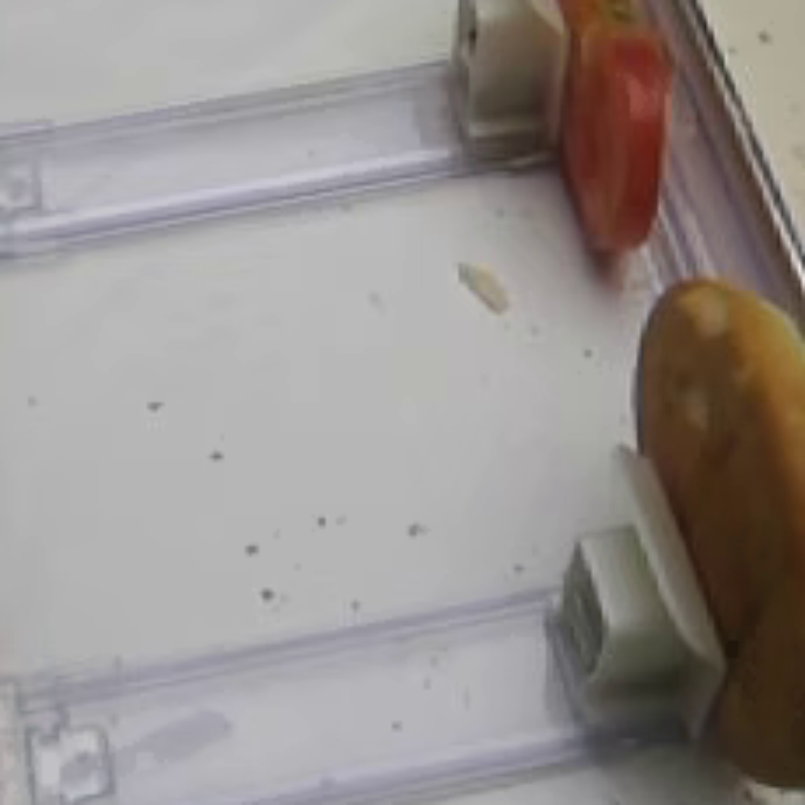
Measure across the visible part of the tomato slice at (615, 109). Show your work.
Physical size ≈ 4.6 cm
Opposite edges: (604, 250), (621, 34)
Size in pixels = sqrt((621 - 604)^2 + (250 - 34)^2) = 217 px
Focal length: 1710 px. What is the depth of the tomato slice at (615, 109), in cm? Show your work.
Distance = focal length * physical size / size in pixels = 1710 * 4.6 / 217 = 36.2 cm
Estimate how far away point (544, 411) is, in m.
0.368
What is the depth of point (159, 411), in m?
0.372
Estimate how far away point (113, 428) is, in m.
0.370
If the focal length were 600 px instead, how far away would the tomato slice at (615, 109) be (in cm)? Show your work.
Distance = focal length * physical size / size in pixels = 600 * 4.6 / 217 = 12.7 cm
